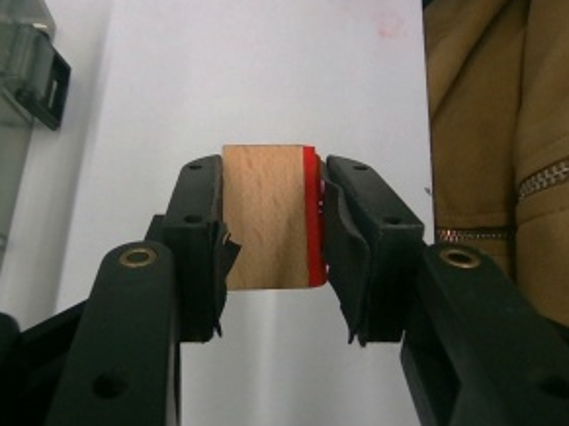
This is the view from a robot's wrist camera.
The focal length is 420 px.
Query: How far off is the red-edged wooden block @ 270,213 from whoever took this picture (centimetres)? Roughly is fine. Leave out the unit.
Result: 9
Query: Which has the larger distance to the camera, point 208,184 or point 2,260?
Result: point 2,260
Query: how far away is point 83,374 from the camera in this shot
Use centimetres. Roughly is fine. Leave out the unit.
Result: 5
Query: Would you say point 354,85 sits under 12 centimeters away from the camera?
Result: no
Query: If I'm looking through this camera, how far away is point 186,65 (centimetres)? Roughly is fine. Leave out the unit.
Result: 17
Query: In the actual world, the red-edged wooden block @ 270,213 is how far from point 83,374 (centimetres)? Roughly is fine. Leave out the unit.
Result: 5
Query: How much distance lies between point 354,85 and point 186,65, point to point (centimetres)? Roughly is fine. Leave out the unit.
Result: 7
